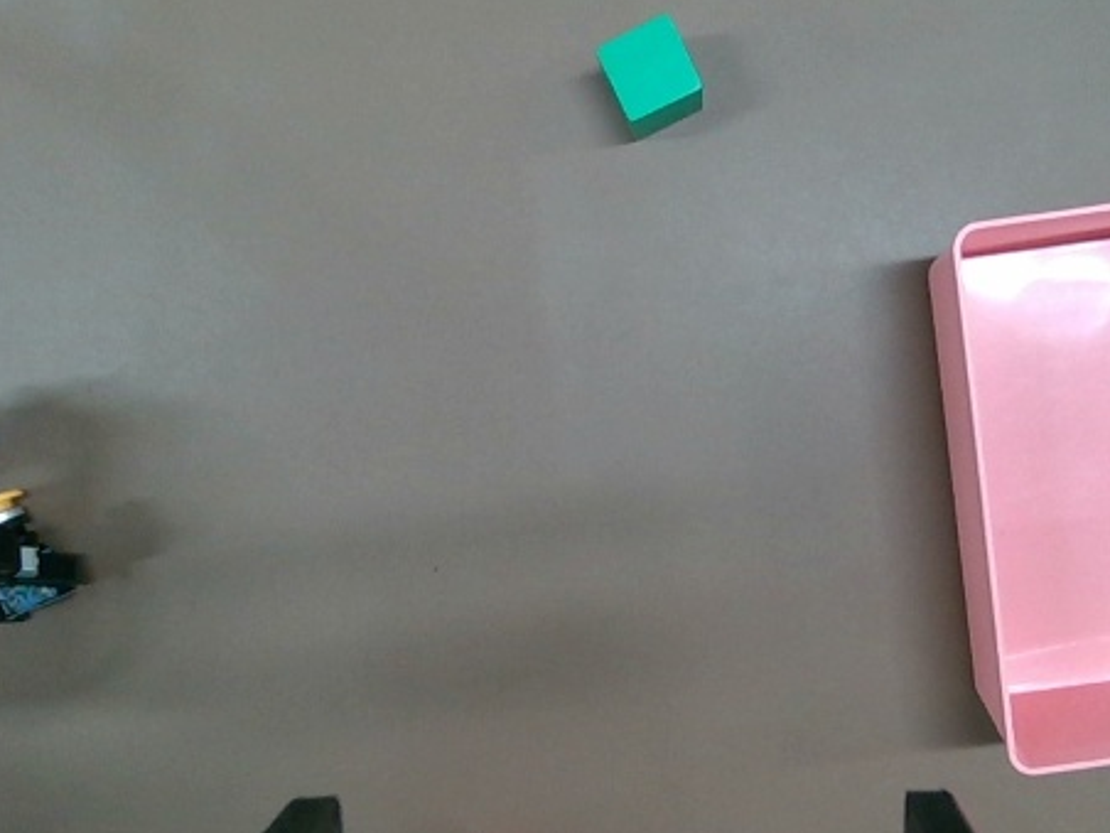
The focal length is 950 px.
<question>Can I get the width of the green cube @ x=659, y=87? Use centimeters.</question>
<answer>4.8 cm.</answer>
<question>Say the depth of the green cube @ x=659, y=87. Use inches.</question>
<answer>22.1 in.</answer>
